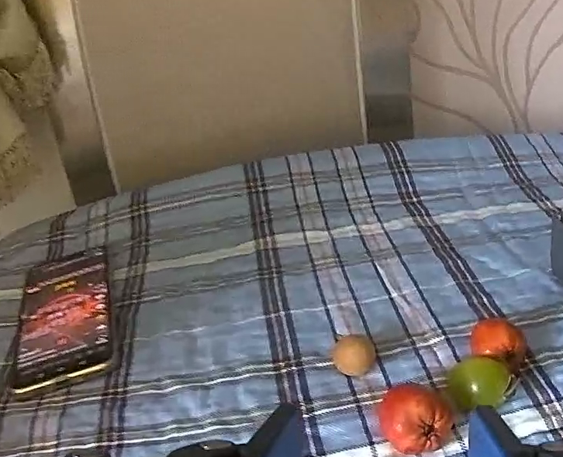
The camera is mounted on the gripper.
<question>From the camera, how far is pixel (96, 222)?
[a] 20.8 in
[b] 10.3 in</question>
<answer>a</answer>
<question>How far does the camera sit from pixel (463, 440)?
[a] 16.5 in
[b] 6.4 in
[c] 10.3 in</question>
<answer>c</answer>
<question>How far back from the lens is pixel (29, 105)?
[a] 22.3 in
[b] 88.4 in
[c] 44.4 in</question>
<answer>a</answer>
